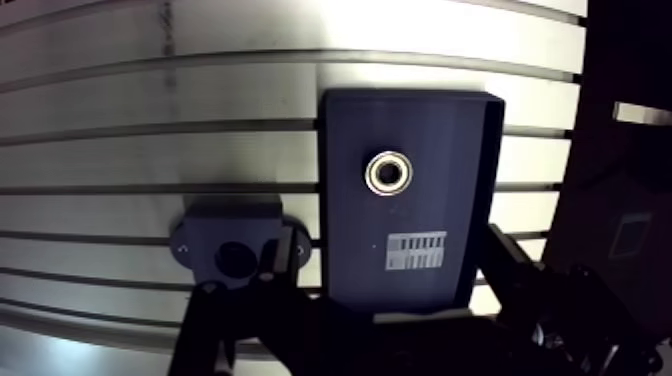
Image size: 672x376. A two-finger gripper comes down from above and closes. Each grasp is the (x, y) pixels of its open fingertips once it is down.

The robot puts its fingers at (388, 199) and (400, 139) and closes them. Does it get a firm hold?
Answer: Yes

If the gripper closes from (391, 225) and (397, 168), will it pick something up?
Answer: No

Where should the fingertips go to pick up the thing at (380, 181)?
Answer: [[351, 189], [418, 151]]

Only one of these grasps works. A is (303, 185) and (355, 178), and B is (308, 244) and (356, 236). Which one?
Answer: A

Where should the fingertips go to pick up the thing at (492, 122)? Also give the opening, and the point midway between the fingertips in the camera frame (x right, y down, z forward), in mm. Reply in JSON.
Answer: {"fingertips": [[310, 176], [347, 174]], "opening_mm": 27, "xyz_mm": [5, -12, 276]}

